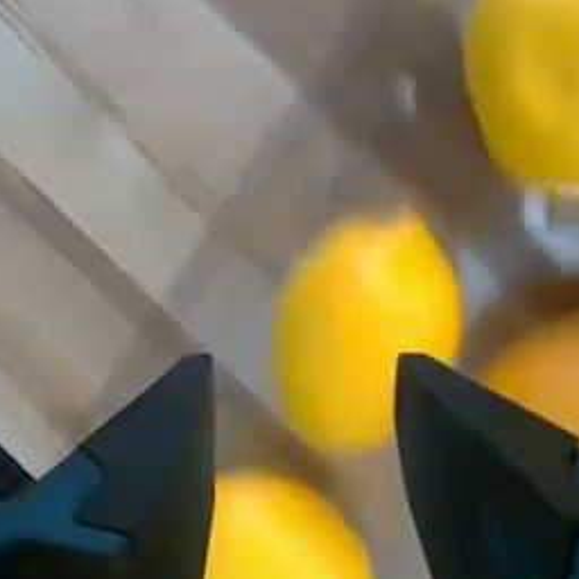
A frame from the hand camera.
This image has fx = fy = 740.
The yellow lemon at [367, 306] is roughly 5.1 cm across.
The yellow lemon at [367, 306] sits 19.4 cm from the camera.
